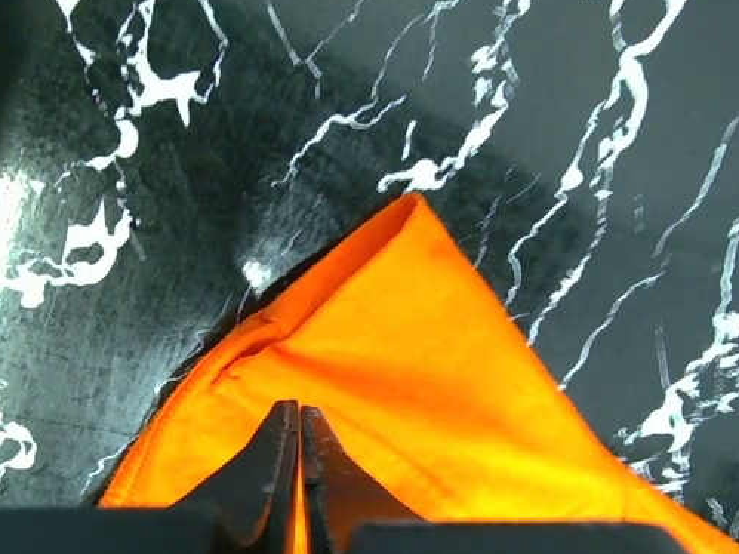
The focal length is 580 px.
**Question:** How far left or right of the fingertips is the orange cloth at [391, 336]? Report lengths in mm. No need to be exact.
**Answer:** right by 30

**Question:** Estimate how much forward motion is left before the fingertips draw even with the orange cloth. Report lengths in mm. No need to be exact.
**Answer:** 44

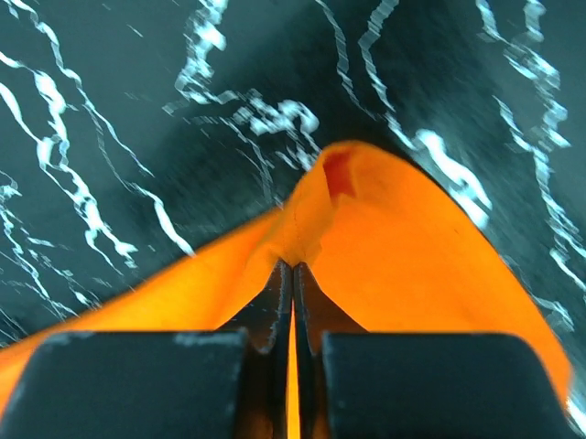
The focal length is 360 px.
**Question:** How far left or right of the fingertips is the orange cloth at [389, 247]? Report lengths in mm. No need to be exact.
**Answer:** right by 49

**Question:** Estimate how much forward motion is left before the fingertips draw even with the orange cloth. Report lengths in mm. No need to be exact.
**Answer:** 26

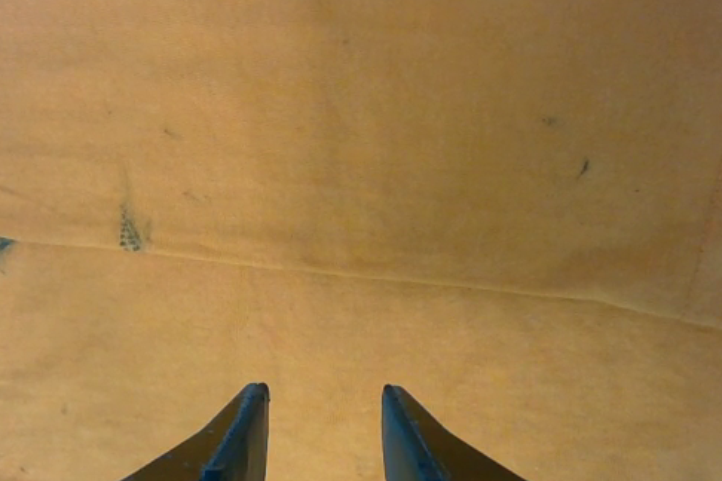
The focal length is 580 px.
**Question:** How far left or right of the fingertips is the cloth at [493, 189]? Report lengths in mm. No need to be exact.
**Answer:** right by 45

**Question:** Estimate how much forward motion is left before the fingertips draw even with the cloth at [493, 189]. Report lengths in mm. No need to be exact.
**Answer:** 42

